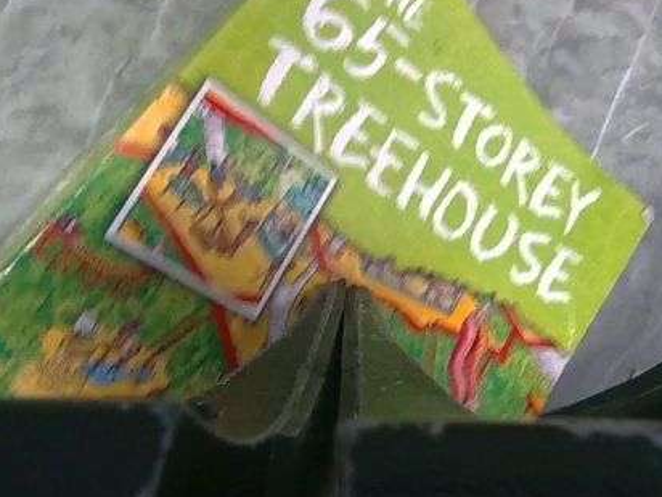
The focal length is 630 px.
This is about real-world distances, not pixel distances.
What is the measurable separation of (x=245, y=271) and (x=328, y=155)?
33 millimetres

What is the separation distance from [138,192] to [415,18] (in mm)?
79

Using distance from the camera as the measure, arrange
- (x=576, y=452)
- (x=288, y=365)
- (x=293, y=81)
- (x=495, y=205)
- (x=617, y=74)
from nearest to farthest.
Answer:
1. (x=576, y=452)
2. (x=288, y=365)
3. (x=293, y=81)
4. (x=495, y=205)
5. (x=617, y=74)

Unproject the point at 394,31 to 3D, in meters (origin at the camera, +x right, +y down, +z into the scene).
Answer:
(0.015, -0.052, 0.149)

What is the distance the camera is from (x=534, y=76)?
21.1 centimetres

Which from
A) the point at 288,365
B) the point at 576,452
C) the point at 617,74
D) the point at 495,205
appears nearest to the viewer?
the point at 576,452

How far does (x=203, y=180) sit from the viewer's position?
0.432ft

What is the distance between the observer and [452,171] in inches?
6.41

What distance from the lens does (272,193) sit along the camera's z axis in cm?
14.0

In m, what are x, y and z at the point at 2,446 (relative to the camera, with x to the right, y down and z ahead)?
(-0.017, 0.010, 0.034)

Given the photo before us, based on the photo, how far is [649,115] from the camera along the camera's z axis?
24.6 cm

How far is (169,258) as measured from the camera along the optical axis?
0.428 feet

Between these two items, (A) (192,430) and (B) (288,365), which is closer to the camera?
(A) (192,430)

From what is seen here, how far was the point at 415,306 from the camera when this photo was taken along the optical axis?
0.529ft

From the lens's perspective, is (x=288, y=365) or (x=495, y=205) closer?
(x=288, y=365)

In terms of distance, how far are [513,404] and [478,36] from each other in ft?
0.328

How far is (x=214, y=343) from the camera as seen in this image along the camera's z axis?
138 mm

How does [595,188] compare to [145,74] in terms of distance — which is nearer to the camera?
[145,74]

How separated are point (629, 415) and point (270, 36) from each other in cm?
14.3

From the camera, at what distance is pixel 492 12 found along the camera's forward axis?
0.199 meters

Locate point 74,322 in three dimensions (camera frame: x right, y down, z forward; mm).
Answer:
(-48, 14, 122)

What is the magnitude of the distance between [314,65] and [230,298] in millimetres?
55

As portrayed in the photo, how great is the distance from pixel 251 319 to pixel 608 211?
0.374ft
